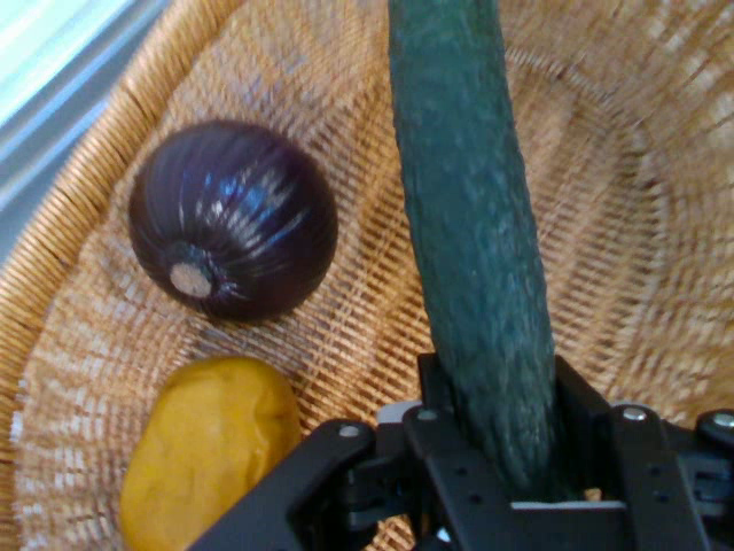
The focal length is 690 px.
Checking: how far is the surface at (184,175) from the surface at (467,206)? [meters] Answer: Approx. 0.13 m.
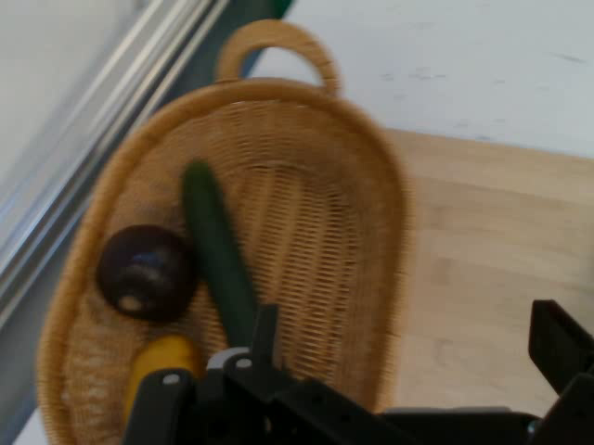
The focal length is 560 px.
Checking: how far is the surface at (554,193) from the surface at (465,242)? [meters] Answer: Approx. 0.09 m.
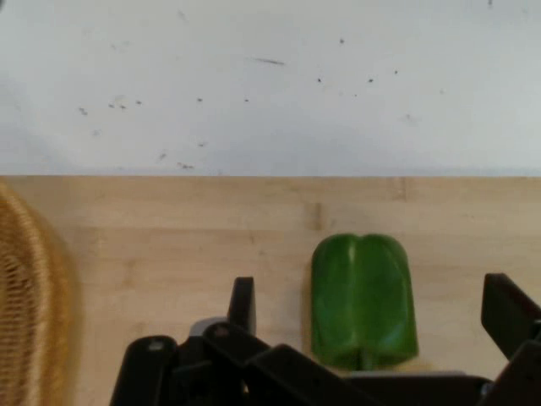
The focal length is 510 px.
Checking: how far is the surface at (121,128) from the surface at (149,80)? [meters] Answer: Approx. 0.05 m.
